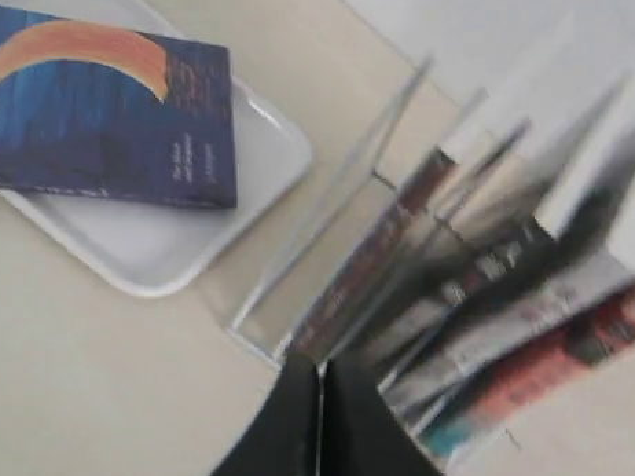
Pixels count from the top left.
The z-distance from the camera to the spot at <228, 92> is 502 millimetres.
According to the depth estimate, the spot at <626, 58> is 512 millimetres from the camera.
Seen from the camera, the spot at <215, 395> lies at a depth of 400 millimetres.
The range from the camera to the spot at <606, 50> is 517 millimetres.
